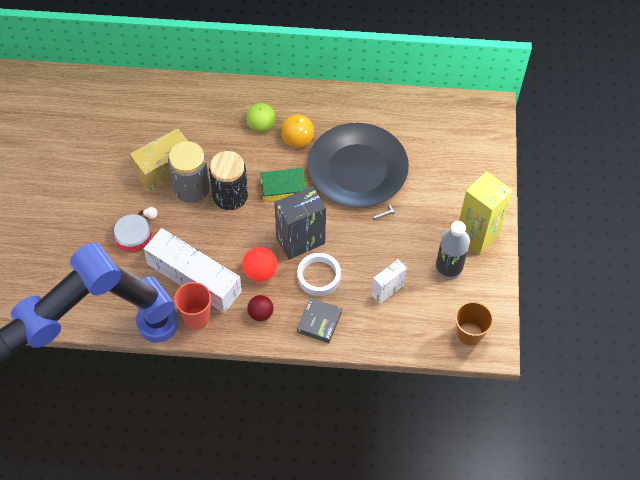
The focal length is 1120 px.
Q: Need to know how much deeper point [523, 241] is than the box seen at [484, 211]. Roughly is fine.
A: 3 feet.
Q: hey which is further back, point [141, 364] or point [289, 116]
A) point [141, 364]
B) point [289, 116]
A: A
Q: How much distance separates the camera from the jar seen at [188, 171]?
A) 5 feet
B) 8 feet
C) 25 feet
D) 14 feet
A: B
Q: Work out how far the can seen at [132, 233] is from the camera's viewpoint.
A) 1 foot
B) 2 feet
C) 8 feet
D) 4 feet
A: C
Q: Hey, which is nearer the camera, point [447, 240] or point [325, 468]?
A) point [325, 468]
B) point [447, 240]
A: B
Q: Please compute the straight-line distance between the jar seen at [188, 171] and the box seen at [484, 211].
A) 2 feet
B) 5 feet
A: A
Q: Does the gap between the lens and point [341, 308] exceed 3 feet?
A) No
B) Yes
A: B
